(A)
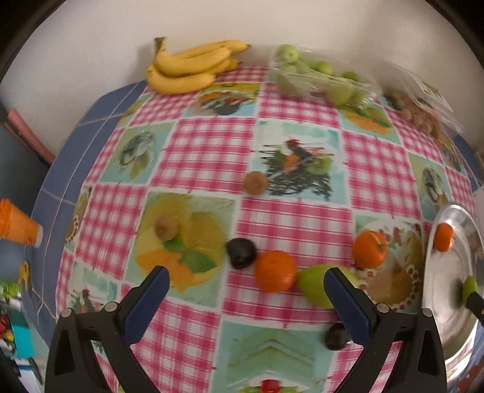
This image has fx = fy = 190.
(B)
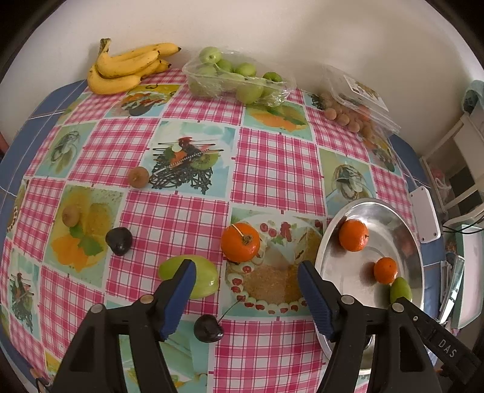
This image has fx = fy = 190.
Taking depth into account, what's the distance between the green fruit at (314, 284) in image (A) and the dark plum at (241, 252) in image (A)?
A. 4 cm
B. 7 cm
B
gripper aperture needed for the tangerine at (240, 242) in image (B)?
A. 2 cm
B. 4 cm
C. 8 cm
B
